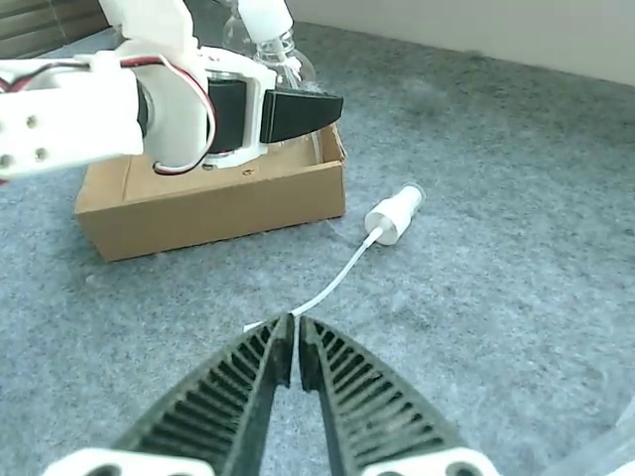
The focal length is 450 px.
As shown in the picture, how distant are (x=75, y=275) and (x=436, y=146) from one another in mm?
258

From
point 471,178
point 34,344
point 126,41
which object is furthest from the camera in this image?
point 471,178

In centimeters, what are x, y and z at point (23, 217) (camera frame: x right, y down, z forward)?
(-21.5, -1.5, 31.6)

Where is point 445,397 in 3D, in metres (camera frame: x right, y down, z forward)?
(0.051, 0.069, 0.196)

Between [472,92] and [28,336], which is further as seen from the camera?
[472,92]

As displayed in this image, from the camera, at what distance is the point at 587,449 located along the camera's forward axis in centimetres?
17.6

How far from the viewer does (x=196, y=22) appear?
0.581 m

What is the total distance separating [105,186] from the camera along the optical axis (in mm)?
291

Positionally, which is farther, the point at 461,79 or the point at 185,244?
the point at 461,79

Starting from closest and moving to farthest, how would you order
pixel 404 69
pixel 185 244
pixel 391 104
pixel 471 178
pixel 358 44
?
1. pixel 185 244
2. pixel 471 178
3. pixel 391 104
4. pixel 404 69
5. pixel 358 44

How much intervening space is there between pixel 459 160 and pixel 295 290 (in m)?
0.158

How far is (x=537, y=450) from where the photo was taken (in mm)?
177

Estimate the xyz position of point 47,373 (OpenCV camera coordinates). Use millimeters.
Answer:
(-140, 67, 222)

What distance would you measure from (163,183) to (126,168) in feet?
0.115

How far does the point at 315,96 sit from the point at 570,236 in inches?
6.56

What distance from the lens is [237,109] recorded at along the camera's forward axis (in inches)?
7.49

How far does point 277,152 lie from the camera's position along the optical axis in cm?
34.4

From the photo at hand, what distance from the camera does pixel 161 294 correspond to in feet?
0.831

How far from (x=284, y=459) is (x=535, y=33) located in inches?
15.92

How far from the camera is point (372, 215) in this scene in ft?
0.842

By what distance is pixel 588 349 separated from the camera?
207 millimetres

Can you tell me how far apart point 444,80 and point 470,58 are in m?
0.052
